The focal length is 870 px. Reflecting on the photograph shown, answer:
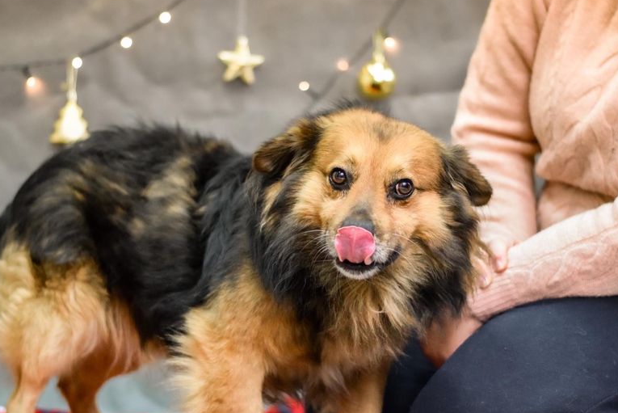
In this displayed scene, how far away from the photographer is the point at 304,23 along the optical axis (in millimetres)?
3295

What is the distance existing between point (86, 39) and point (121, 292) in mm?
1379

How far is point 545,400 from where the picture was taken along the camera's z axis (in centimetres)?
184

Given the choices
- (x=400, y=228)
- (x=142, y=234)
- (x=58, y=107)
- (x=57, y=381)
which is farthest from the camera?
(x=58, y=107)

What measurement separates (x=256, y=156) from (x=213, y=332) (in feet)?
1.31

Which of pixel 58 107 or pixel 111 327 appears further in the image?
pixel 58 107

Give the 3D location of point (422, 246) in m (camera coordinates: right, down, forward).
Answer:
(0.24, 0.09, 1.85)

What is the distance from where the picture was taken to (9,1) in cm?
316

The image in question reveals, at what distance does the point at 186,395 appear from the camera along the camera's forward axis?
6.37 feet

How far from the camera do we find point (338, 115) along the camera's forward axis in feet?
6.45

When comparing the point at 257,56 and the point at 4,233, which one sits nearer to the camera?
the point at 4,233

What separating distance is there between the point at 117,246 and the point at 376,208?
737 millimetres

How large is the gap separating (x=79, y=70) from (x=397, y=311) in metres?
1.86

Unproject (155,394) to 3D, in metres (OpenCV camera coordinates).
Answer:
(-0.58, 0.72, 3.29)

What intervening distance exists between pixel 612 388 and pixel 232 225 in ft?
2.98

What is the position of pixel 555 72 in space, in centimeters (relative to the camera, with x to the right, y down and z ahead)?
(60, -33, 213)

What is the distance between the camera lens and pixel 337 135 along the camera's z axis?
6.20 ft

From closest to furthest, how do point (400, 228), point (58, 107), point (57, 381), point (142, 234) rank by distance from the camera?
point (400, 228), point (142, 234), point (57, 381), point (58, 107)

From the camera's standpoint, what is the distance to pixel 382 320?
1.90 meters

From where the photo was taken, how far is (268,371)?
1.95 metres

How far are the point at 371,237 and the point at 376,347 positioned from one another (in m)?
0.35

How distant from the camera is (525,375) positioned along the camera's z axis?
1.89 meters

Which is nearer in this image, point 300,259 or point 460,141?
point 300,259
